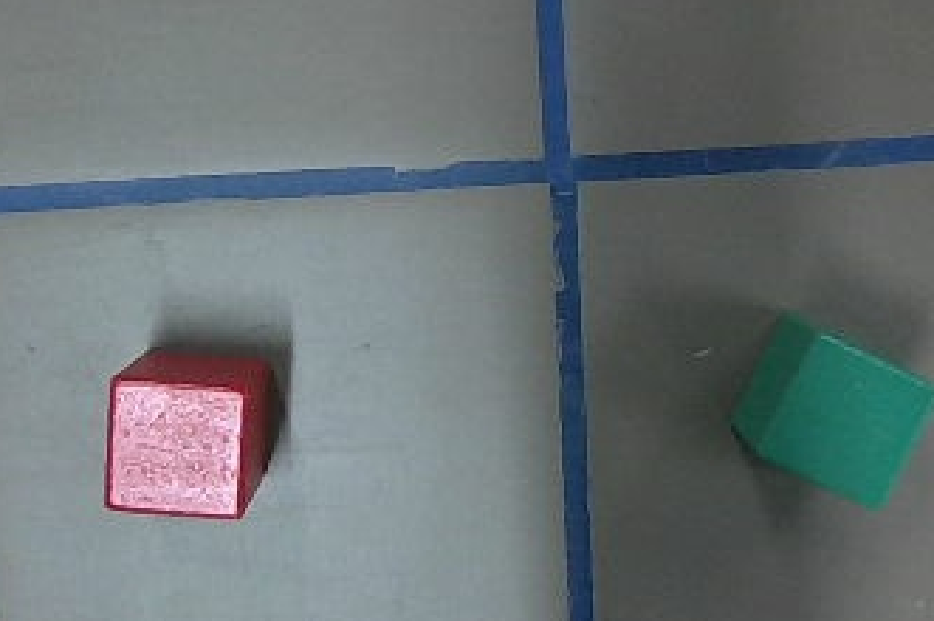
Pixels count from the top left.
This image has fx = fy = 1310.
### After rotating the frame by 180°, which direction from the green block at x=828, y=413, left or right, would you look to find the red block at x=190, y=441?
right

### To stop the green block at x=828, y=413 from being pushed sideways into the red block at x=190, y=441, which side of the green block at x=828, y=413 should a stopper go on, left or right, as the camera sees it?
left

